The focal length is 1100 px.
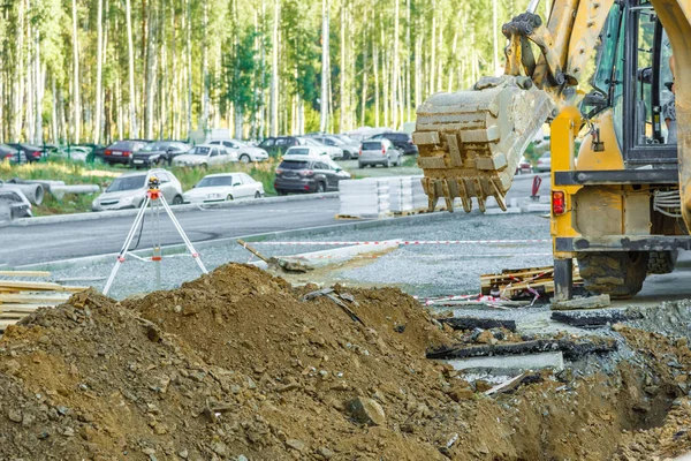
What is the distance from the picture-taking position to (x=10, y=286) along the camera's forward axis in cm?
919

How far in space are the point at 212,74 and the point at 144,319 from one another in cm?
7107

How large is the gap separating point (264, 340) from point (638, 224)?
5.30 metres

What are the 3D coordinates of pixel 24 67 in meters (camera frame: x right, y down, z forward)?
(-19.38, -9.85, 66.38)

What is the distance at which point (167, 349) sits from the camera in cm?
643

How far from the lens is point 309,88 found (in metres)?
77.2

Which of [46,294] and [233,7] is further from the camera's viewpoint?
[233,7]

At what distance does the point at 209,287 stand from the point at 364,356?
148 cm

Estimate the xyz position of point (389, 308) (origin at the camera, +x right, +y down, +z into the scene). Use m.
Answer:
(0.35, 0.62, 8.75)

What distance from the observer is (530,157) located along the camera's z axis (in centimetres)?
6969

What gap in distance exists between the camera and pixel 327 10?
222 feet

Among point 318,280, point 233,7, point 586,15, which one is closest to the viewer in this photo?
point 586,15

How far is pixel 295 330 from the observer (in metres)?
7.36

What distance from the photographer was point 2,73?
6712cm

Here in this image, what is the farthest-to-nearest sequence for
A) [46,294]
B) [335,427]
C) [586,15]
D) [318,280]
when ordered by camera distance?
[318,280] > [46,294] > [586,15] > [335,427]

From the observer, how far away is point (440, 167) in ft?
24.1

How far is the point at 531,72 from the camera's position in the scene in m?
7.84

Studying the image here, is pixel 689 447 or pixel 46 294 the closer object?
pixel 689 447

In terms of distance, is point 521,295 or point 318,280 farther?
point 318,280

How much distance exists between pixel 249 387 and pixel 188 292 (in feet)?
5.13

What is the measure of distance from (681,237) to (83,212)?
941 inches

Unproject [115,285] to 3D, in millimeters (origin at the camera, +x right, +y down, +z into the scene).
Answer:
(-3137, 747, 15000)

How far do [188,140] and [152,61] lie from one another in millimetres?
5572
